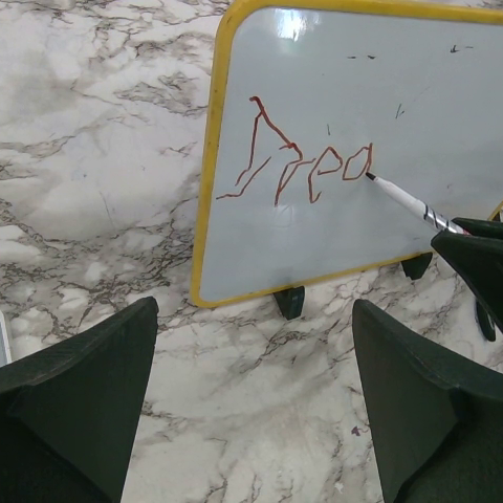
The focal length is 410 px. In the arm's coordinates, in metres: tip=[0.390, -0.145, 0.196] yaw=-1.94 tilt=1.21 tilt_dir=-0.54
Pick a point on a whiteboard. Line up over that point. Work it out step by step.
Whiteboard: pixel (444, 102)
Going straight down, the gripper lands at: (164, 346)
Error right in the image ≈ 0.111 m
Error up in the image ≈ 0.121 m
Image right, in the arm's axes = (cos(yaw), sin(yaw)) = (cos(-1.94), sin(-1.94)) = (-0.361, -0.933)
Image up, in the arm's axes = (-sin(yaw), cos(yaw)) = (0.933, -0.361)
Move = error right × image right + error up × image up = 0.111 × (-0.361, -0.933) + 0.121 × (0.933, -0.361) = (0.073, -0.147) m
Goal = tip + move = (0.390, -0.145) + (0.073, -0.147) = (0.463, -0.292) m
Length of the move = √(0.073² + (-0.147)²) = 0.164 m
Already lined up (within 0.02 m)? 0.164 ≥ 0.02, so no
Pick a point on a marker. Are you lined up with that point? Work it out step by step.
Marker: pixel (414, 204)
Going straight down, the gripper lands at: (164, 346)
Error right in the image ≈ 0.120 m
Error up in the image ≈ 0.078 m
Image right, in the arm's axes = (cos(yaw), sin(yaw)) = (cos(-1.94), sin(-1.94)) = (-0.361, -0.933)
Image up, in the arm's axes = (-sin(yaw), cos(yaw)) = (0.933, -0.361)
Move = error right × image right + error up × image up = 0.120 × (-0.361, -0.933) + 0.078 × (0.933, -0.361) = (0.029, -0.140) m
Goal = tip + move = (0.390, -0.145) + (0.029, -0.140) = (0.419, -0.285) m
Length of the move = √(0.029² + (-0.140)²) = 0.143 m
Lined up (within 0.02 m)? 0.143 ≥ 0.02, so no
